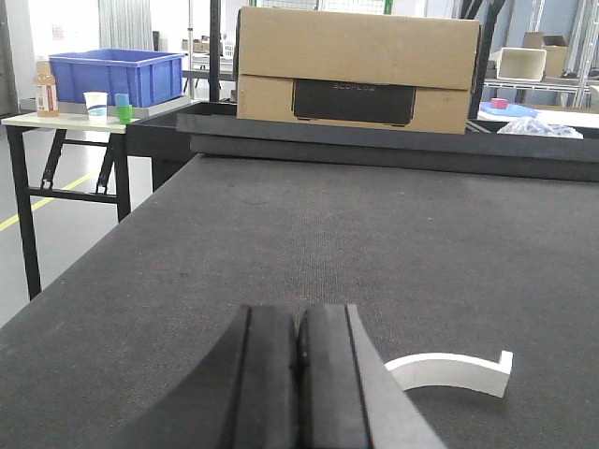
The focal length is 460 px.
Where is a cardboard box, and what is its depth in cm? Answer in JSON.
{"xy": [304, 70], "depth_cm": 89.2}
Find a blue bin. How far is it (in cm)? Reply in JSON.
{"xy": [148, 75], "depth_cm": 148.4}
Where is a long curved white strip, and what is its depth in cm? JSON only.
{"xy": [435, 369], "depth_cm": 33.1}
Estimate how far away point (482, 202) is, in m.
0.748
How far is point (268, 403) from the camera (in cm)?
7.7
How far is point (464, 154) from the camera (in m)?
0.905
